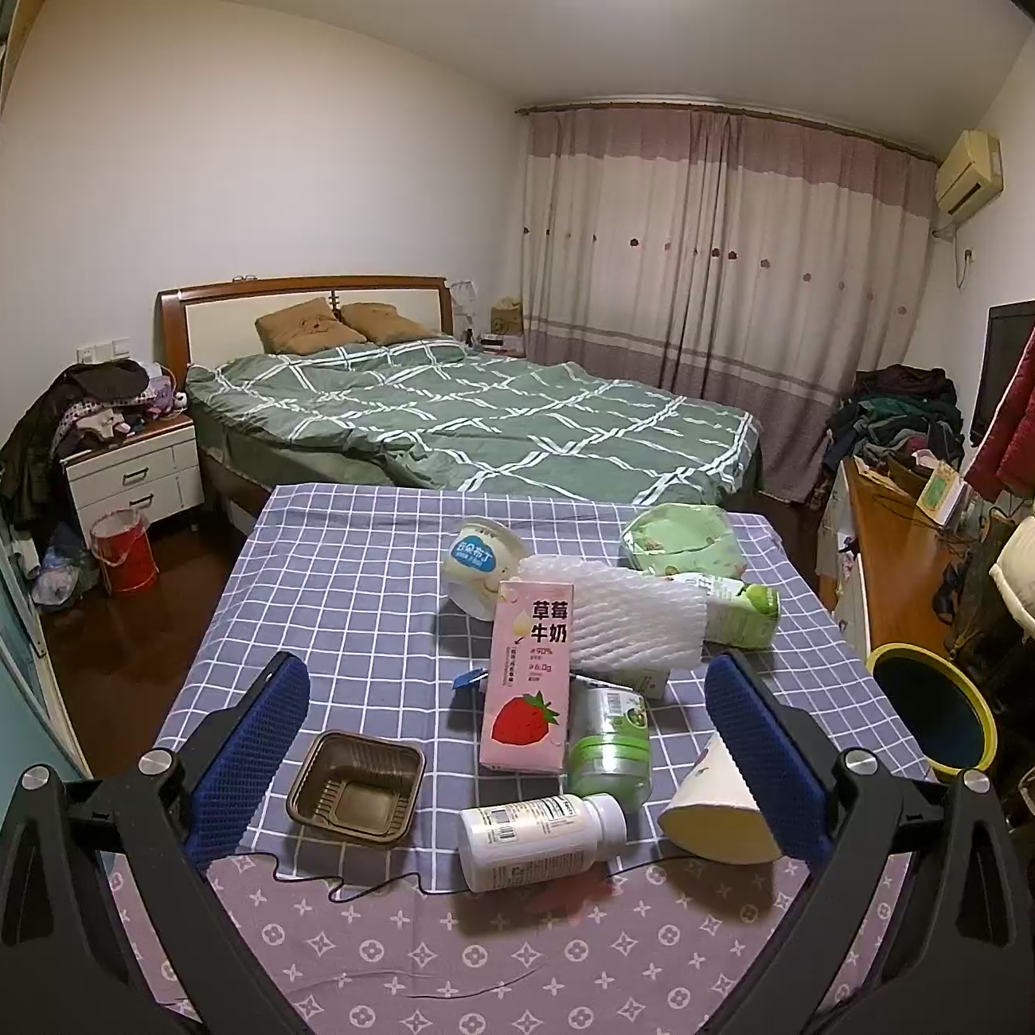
<question>Please tell me whether the bed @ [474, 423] or the brown plastic tray is farther from the camera.</question>
<answer>The bed.</answer>
<question>Please tell me whether the pudding cup @ [482, 558] or the green-lidded jar is farther from the camera.</question>
<answer>The pudding cup.</answer>
<question>Please tell me whether the green bag or the tipped paper cup @ [717, 805] is farther from the camera.</question>
<answer>The green bag.</answer>
<question>Please tell me whether the white bottle or the checked tablecloth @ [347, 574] is farther from the camera.</question>
<answer>The checked tablecloth.</answer>
<question>Looking at the pink strawberry milk carton, how wide is it?</question>
<answer>0.051 metres.</answer>
<question>How far back from the lens is the pink strawberry milk carton?</question>
<answer>0.294 metres.</answer>
